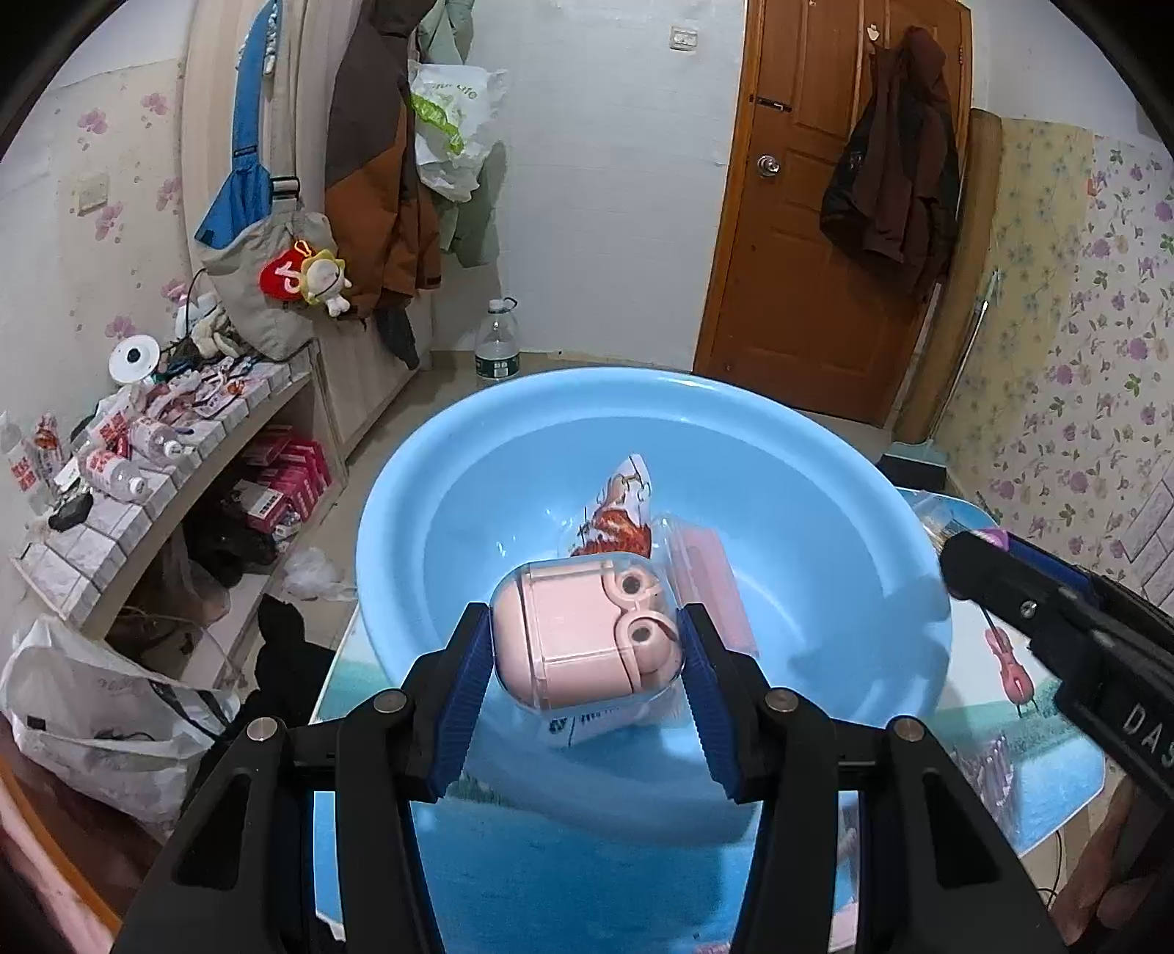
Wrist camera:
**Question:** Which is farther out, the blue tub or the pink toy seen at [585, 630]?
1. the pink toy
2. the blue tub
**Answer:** 2.

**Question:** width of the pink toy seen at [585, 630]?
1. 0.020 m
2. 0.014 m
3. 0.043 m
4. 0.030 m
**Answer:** 3.

